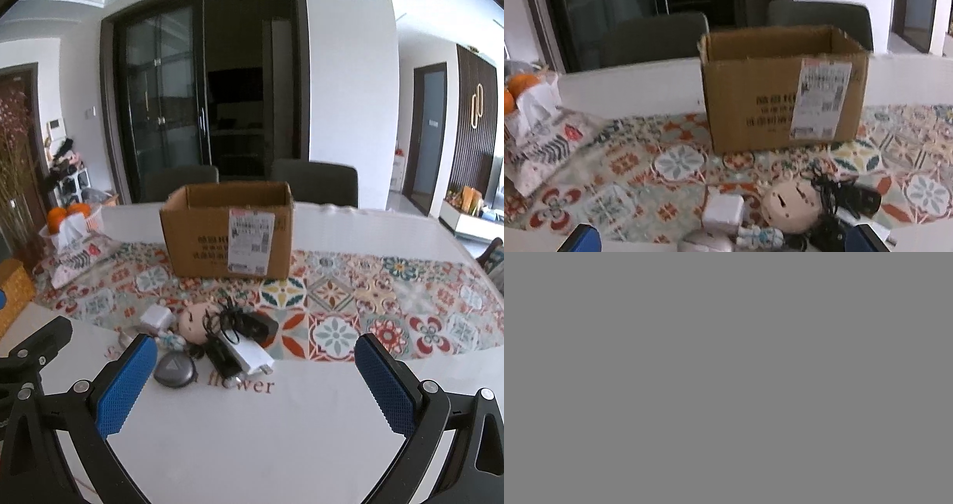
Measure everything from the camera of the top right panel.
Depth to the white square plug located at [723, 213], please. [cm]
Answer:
Around 33.7 centimetres
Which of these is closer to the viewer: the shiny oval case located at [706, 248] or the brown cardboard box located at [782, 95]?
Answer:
The shiny oval case
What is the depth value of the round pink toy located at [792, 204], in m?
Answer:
Around 0.330 metres
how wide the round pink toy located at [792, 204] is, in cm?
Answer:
Around 7.0 centimetres
